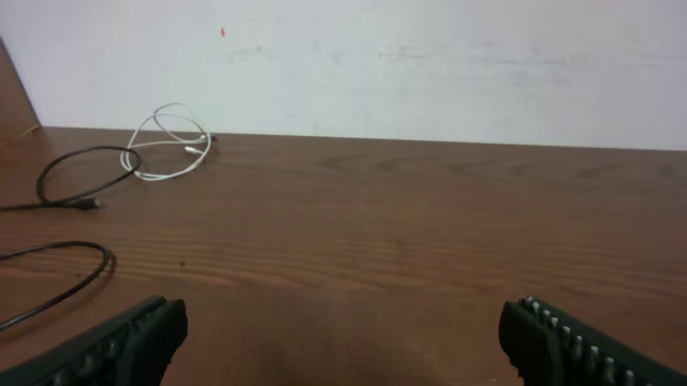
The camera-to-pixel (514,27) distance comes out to 51.8 cm.
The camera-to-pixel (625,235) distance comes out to 39.9 cm.
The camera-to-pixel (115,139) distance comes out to 58.2 cm.
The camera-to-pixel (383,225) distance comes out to 40.1 cm.
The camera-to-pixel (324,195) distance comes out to 45.1 cm.
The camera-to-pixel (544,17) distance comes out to 51.0 cm.
